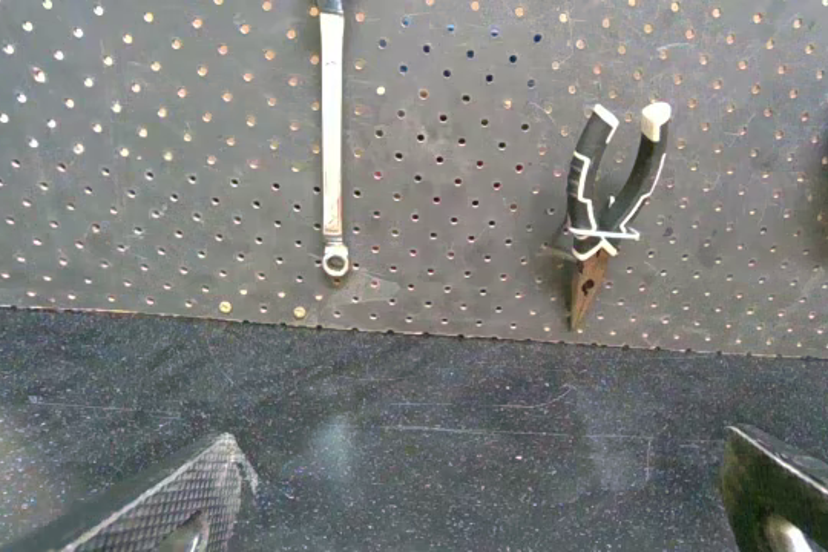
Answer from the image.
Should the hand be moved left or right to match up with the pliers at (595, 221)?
Right.
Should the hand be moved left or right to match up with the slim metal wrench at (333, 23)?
Left.
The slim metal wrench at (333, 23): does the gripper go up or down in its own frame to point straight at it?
Up.
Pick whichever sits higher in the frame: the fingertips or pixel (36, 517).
The fingertips.
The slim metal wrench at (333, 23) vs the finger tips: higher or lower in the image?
Higher.
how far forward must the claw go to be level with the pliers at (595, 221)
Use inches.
9in.
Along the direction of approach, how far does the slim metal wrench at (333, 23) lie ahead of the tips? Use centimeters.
23cm.
